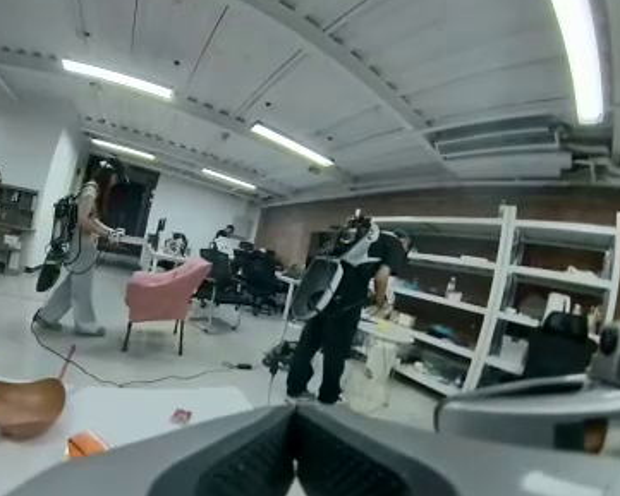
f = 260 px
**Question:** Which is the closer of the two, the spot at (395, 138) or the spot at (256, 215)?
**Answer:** The spot at (395, 138) is in front.

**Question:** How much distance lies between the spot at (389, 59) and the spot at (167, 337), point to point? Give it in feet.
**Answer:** Approximately 10.8 ft.

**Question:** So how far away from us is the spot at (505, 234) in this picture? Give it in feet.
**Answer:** About 6.8 ft from the camera.

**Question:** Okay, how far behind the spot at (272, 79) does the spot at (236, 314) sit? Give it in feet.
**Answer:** The gap is 4.5 ft.

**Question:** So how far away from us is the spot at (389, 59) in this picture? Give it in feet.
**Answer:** Looks like 6.5 ft.

